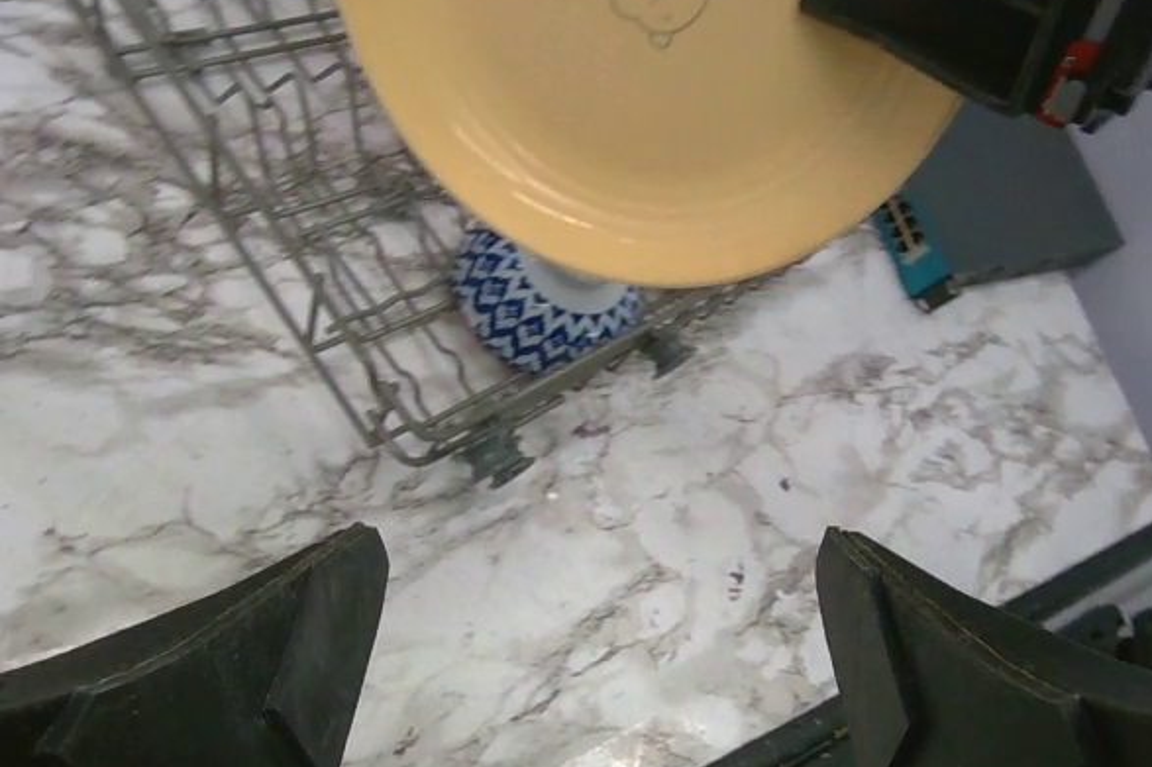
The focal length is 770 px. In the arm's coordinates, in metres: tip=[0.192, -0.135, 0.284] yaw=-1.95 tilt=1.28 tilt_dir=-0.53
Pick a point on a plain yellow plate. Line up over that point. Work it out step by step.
Plain yellow plate: pixel (660, 128)
Going straight down, the gripper lands at: (378, 670)
Error right in the image ≈ 0.042 m
Error up in the image ≈ 0.167 m
Image right, in the arm's axes = (cos(yaw), sin(yaw)) = (cos(-1.95), sin(-1.95)) = (-0.370, -0.929)
Image up, in the arm's axes = (-sin(yaw), cos(yaw)) = (0.929, -0.370)
Move = error right · image right + error up · image up = 0.042 · (-0.370, -0.929) + 0.167 · (0.929, -0.370) = (0.140, -0.101) m
Target = tip + move = (0.192, -0.135) + (0.140, -0.101) = (0.332, -0.236) m
Distance to move = √(0.140² + (-0.101)²) = 0.173 m
Lined up already (within 0.02 m)? 0.173 ≥ 0.02, so no
